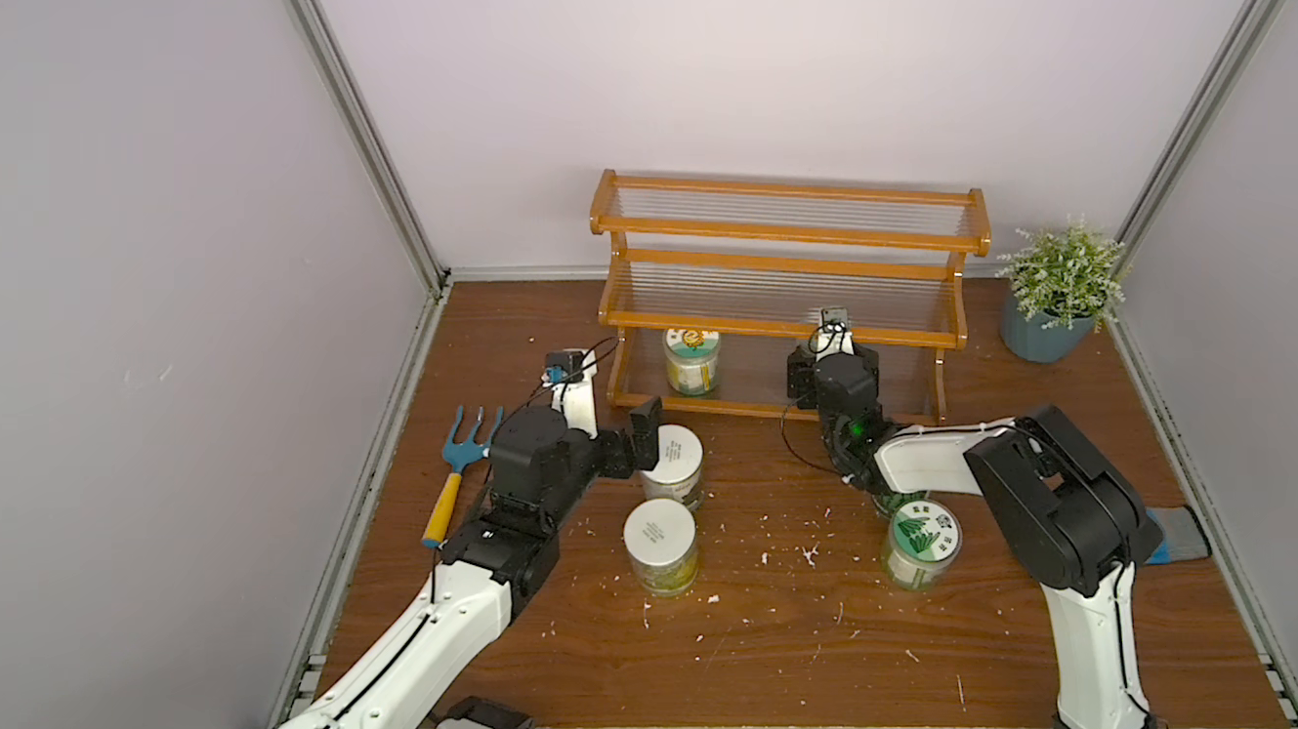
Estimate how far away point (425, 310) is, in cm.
126.5
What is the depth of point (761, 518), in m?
0.948
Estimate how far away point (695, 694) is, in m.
0.813
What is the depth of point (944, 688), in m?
0.812
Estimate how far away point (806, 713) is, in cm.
79.7
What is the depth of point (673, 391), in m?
1.058
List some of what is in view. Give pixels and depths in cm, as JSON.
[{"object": "tall white tin can", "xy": [659, 534], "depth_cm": 82.6}, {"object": "potted green plant", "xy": [1041, 316], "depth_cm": 101.1}, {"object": "wooden three-tier shelf", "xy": [757, 267], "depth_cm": 97.8}]
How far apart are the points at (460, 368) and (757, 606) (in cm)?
60.5
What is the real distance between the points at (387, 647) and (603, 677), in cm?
38.5
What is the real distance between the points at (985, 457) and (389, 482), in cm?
82.4
